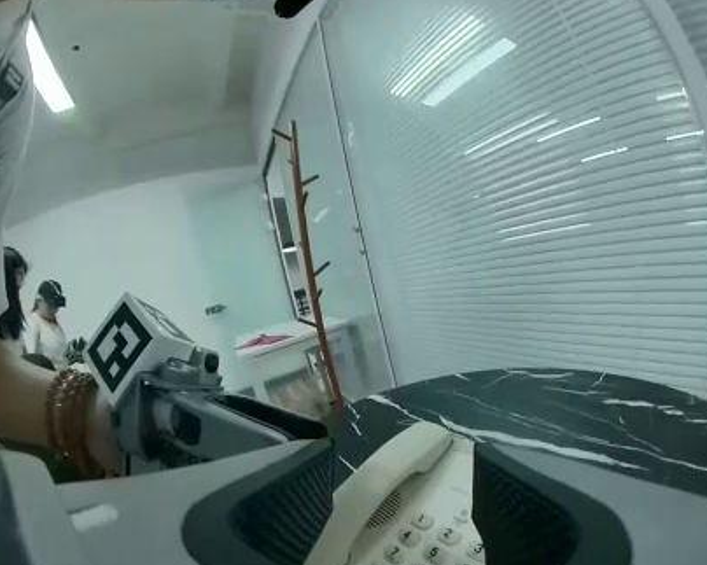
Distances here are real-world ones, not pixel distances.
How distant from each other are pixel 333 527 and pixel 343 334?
52.73 inches

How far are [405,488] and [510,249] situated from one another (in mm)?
543

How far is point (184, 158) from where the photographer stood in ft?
9.382

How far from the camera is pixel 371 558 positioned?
0.149m

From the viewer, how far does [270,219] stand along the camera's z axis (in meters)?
3.144

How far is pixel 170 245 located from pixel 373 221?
8.862 ft

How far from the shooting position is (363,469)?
213 mm

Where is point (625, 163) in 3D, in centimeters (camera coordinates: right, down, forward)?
(43.9, -22.6, 29.0)

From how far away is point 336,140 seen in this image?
3.850 ft

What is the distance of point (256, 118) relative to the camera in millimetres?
2815

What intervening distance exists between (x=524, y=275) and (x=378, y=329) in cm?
73.5

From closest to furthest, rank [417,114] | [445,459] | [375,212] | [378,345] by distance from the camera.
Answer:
[445,459], [417,114], [375,212], [378,345]

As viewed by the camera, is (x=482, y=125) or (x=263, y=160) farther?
(x=263, y=160)

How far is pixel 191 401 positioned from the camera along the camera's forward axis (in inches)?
5.68

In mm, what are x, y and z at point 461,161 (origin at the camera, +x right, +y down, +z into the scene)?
(262, -319, 623)

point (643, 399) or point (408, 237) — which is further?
point (408, 237)

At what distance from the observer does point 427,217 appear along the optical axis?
0.774 metres

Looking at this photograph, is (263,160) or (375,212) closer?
(375,212)

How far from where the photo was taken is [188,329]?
8.978 feet

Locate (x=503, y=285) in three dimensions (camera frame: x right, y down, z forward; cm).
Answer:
(35.9, 0.1, 57.5)

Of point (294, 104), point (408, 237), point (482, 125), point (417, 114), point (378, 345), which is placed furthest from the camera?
point (294, 104)

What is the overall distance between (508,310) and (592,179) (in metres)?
0.349

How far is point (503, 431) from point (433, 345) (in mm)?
554
